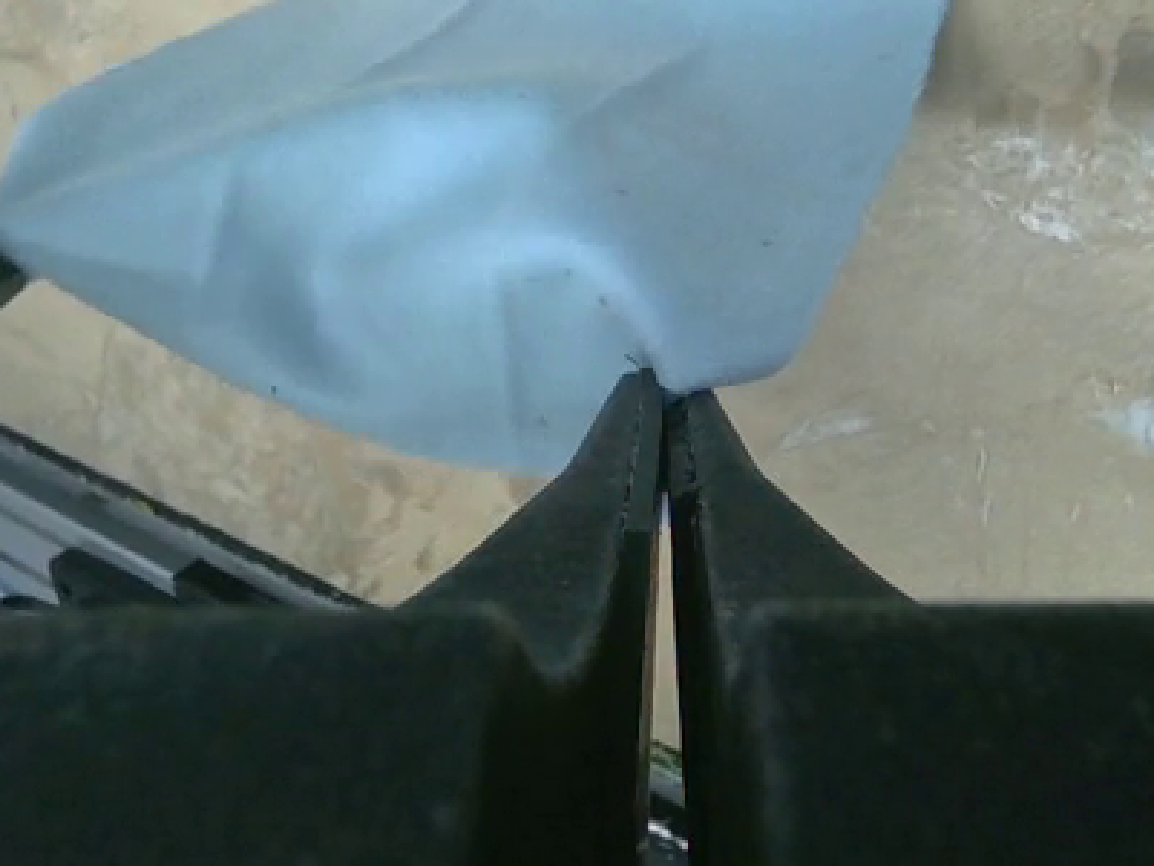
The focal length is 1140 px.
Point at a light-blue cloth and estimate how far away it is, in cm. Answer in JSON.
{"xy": [424, 199], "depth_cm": 15.2}
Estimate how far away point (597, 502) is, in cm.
9.8
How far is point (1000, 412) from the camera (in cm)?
21.9
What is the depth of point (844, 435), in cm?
23.9
